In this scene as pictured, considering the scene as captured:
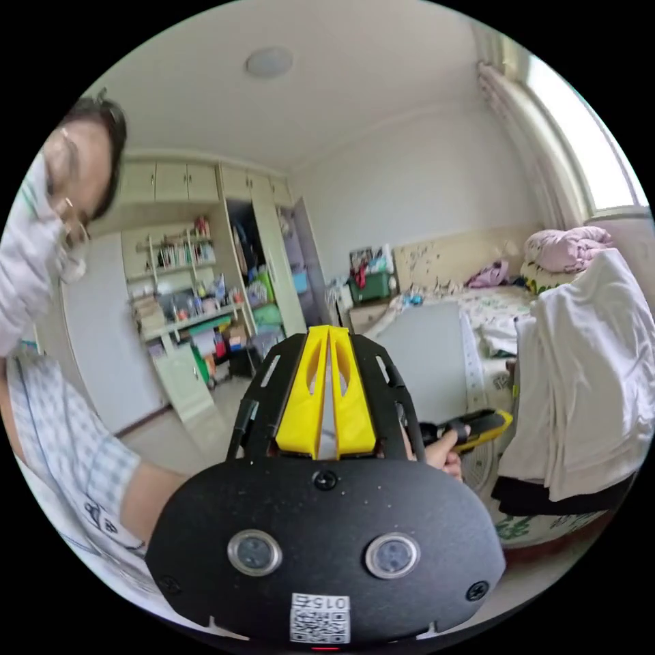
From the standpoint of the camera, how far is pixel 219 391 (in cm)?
208.6

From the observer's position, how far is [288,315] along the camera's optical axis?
270.9 centimetres

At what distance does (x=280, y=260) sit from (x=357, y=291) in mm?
1208

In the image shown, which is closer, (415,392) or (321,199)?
(415,392)

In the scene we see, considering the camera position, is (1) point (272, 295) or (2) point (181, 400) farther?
(1) point (272, 295)

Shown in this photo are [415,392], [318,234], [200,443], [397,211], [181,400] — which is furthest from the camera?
[318,234]

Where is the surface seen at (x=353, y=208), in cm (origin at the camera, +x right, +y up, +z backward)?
(34.5, 175.4, -238.8)

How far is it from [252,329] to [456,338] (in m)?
2.125

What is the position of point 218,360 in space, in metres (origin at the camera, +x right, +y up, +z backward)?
(-1.407, -0.349, -2.209)

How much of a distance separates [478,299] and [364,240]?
173.9 centimetres

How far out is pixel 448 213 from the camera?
1795mm

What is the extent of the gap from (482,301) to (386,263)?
129.9 cm

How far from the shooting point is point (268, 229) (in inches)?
97.14

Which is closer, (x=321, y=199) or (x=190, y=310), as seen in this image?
(x=190, y=310)

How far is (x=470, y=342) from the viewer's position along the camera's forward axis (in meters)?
0.650

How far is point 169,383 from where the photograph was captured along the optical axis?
4.821 feet

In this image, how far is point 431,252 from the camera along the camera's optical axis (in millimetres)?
2041

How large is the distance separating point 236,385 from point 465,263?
311.5 centimetres

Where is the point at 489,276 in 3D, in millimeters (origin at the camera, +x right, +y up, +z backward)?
(1649, 578, -1529)

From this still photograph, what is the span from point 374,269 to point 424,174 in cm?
145.1

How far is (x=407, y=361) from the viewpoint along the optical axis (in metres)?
0.667

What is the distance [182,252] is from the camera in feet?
6.325

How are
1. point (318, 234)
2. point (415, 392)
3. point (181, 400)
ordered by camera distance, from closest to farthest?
point (415, 392) < point (181, 400) < point (318, 234)
